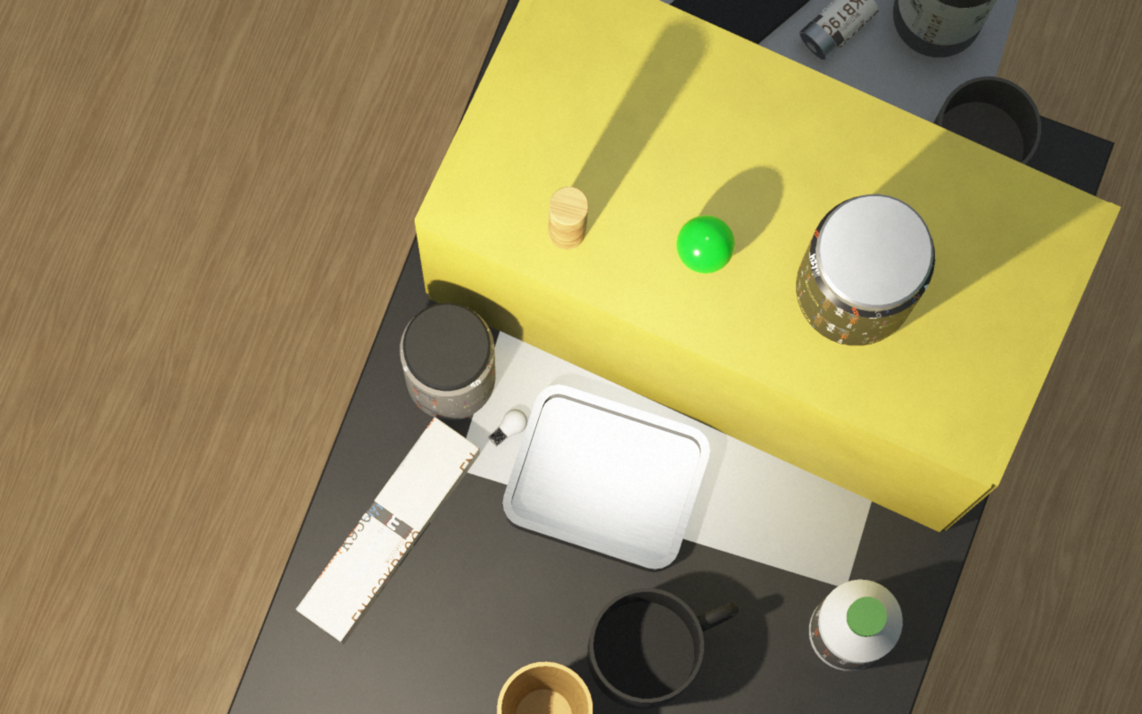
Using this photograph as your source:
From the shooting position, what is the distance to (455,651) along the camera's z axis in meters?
2.561

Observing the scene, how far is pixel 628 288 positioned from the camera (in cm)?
232.2

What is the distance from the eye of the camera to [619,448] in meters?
2.587

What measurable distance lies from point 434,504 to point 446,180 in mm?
324

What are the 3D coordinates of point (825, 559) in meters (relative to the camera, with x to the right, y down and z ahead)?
(0.207, 0.164, 2.578)

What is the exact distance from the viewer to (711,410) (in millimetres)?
2518

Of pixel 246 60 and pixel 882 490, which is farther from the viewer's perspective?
pixel 246 60

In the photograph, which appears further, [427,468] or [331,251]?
[331,251]

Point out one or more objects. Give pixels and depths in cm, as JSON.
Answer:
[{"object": "battery", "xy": [836, 26], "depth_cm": 261.9}, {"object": "cylinder", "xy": [567, 218], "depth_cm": 223.9}]

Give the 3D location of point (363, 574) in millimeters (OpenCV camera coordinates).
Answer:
(-165, 173, 2531)

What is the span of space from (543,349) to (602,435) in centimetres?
8.5

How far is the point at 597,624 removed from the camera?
8.128ft

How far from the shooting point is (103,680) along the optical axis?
10.965ft

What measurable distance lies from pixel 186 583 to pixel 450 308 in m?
0.999

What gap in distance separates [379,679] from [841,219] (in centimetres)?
61.3

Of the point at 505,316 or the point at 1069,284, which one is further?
the point at 505,316

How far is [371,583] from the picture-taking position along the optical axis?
2.530 meters

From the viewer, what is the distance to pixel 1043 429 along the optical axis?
340.3cm
